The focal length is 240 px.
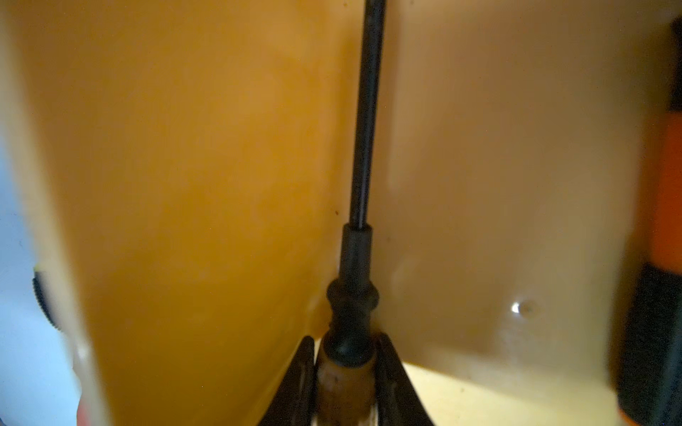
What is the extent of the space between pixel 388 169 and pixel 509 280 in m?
0.049

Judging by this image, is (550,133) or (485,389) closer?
(550,133)

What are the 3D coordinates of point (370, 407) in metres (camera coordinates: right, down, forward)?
(0.010, 0.061, 0.080)

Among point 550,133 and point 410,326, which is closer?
point 550,133

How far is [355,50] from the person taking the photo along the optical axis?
0.076m

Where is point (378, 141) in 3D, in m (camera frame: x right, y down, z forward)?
(0.012, -0.020, 0.075)

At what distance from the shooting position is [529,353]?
7.7 centimetres

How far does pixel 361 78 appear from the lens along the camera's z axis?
7.0 cm

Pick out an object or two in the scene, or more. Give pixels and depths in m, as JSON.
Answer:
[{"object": "screwdriver", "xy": [365, 147], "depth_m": 0.073}]

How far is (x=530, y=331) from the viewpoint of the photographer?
0.246ft

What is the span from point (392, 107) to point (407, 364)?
87mm

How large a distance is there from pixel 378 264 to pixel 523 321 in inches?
1.87

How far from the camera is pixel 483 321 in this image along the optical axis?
0.079 m

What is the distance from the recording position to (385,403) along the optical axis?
0.066 m

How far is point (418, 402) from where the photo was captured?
6.4cm

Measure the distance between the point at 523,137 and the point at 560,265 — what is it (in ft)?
0.118

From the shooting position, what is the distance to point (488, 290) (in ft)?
0.248
